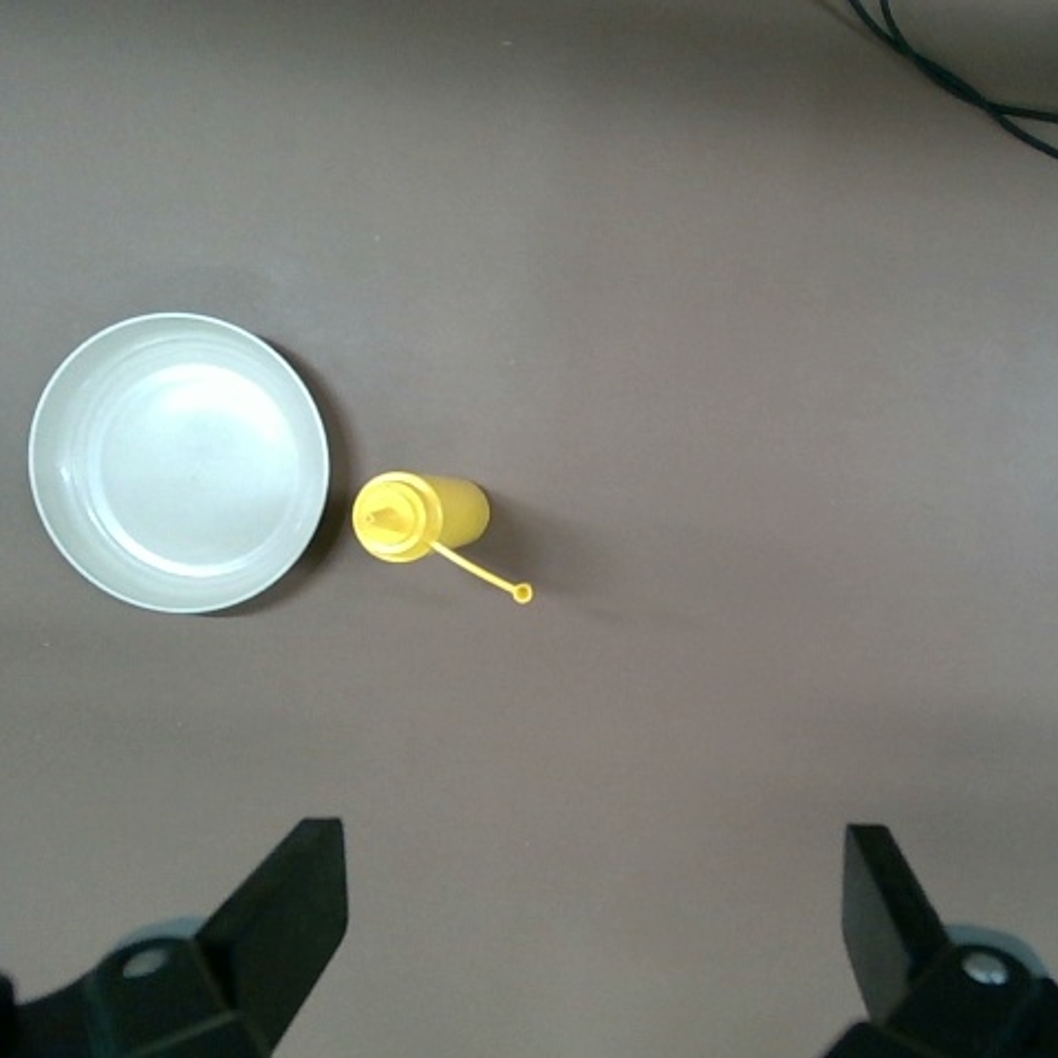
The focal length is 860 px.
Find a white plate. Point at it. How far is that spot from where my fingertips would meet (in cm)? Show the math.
Where the fingertips would meet: pixel (601, 843), depth ≈ 16.4 cm
White plate: pixel (179, 452), depth ≈ 58.0 cm
Forward = object depth − fingertip depth = 58.0 − 16.4 = 41.6 cm
Right of the fingertips ≈ -31.6 cm
Down from the fingertips ≈ -11.4 cm
Distance = √(forward² + right² + down²) = √(41.6² + (-31.6)² + (-11.4)²) = 53.5 cm
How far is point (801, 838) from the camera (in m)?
0.60
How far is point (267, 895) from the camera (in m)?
0.12
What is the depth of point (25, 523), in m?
0.59
